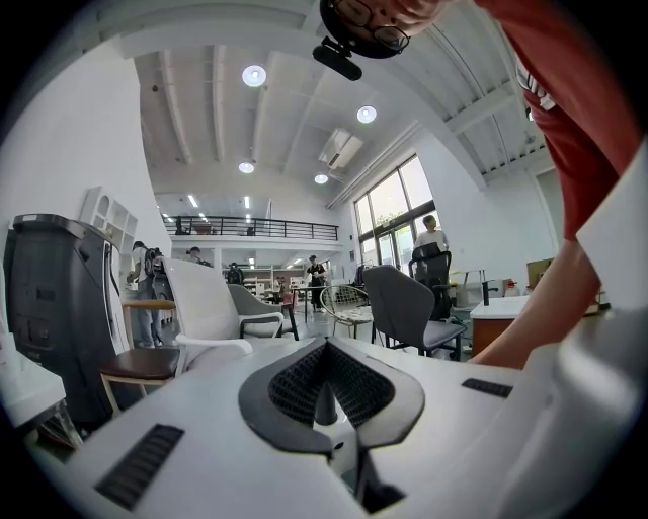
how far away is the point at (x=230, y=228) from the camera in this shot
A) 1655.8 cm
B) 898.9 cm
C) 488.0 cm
C)
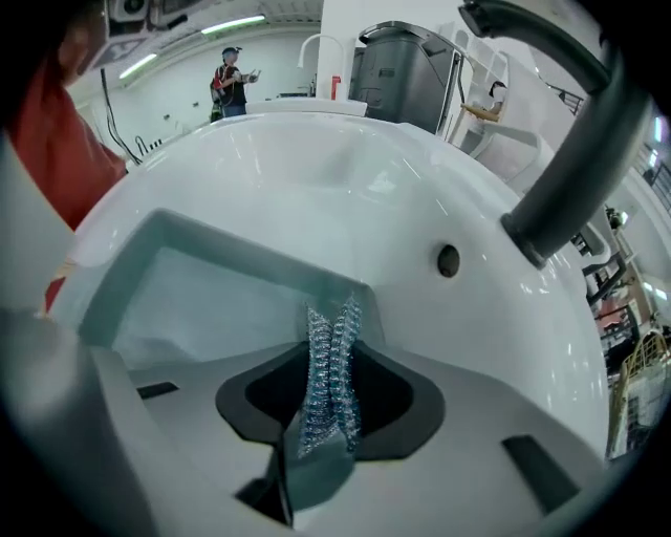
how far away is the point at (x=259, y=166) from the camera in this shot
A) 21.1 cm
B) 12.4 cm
A)
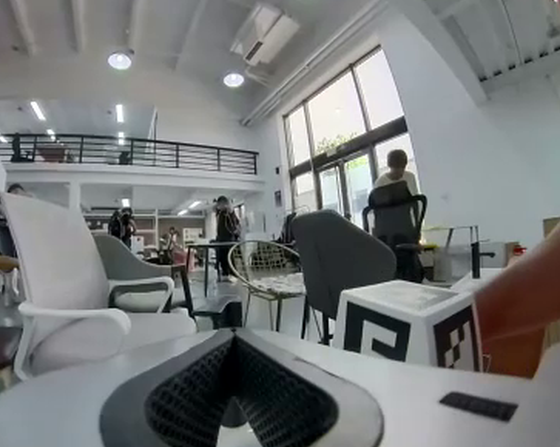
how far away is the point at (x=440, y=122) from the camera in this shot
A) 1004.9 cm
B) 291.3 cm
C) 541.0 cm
B)
